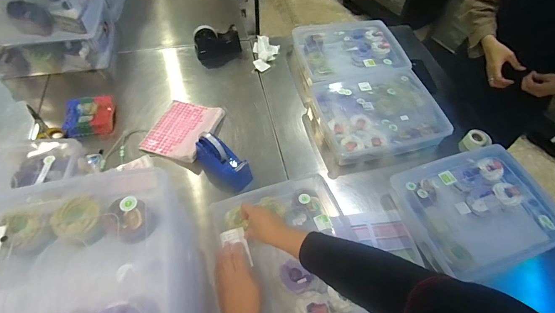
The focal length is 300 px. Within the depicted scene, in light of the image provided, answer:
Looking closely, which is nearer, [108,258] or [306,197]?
[108,258]

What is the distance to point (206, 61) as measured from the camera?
44.27 inches

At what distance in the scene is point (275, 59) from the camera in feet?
3.436

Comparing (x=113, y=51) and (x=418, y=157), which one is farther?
(x=113, y=51)

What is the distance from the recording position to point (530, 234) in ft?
2.183

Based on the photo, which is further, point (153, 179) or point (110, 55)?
point (110, 55)

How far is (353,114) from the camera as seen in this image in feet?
2.768

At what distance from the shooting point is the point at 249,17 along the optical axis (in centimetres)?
208.6

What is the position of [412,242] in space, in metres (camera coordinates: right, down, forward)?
(0.324, 0.205, 0.682)

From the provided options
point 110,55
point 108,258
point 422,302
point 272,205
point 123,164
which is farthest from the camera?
point 110,55

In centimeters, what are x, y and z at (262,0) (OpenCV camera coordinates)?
(-11.4, -123.7, 242.6)

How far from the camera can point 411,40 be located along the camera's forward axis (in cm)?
114.4

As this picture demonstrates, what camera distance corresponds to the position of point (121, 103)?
39.63 inches

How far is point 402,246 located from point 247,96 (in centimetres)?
74.3

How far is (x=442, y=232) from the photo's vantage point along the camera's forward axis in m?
0.643

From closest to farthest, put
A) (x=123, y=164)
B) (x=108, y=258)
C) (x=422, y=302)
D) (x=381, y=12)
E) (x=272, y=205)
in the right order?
(x=422, y=302) < (x=108, y=258) < (x=272, y=205) < (x=123, y=164) < (x=381, y=12)

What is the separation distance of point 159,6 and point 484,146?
2242mm

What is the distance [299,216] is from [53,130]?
2.421 ft

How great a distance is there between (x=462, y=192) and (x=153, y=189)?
2.417 ft

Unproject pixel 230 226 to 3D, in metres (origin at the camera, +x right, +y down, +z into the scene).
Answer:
(-0.102, 0.156, 0.649)

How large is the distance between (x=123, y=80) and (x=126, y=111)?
16.9 cm

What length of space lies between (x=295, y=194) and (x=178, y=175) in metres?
0.311

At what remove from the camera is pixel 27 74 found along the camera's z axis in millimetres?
985
